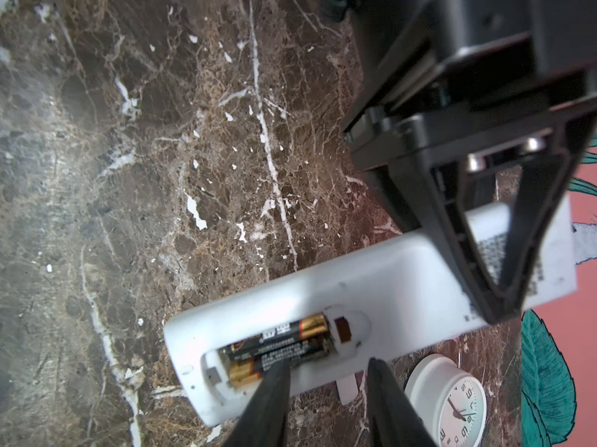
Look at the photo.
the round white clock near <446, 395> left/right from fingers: 5.8 inches to the right
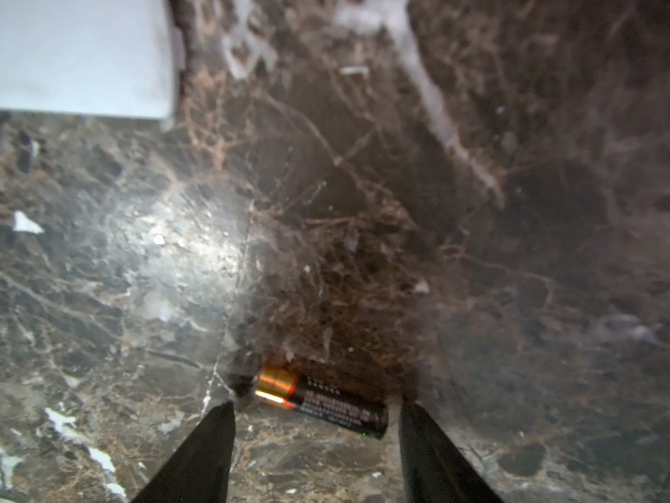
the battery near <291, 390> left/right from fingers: 0.2 inches to the left
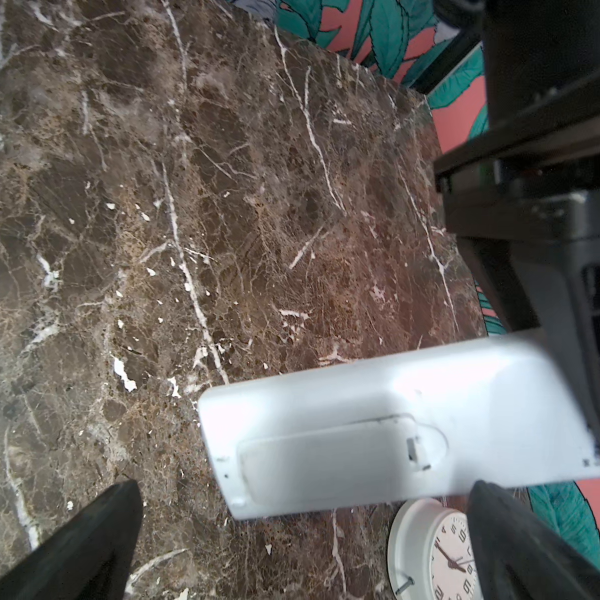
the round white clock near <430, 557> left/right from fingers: 5.3 inches to the right
